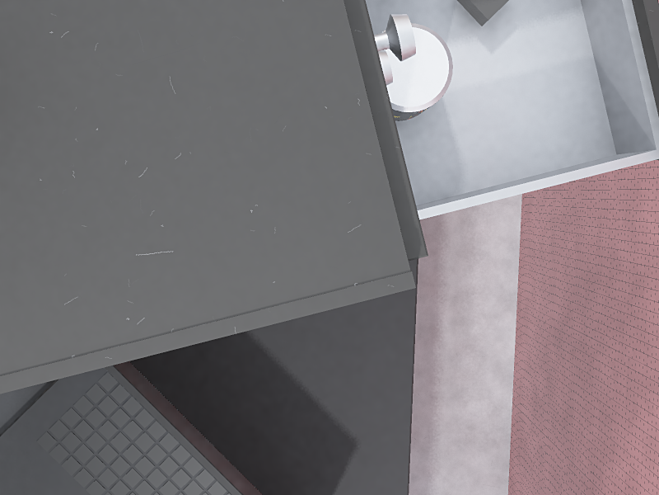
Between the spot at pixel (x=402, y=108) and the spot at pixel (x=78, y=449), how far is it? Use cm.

54.6cm

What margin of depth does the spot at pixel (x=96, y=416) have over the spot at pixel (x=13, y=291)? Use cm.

58.5cm

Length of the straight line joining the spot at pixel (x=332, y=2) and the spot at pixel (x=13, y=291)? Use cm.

21.8cm

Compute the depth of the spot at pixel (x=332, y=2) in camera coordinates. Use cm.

49.4cm

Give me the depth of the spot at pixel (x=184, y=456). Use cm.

108.8cm

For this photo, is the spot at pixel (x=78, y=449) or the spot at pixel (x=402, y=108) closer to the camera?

the spot at pixel (x=402, y=108)

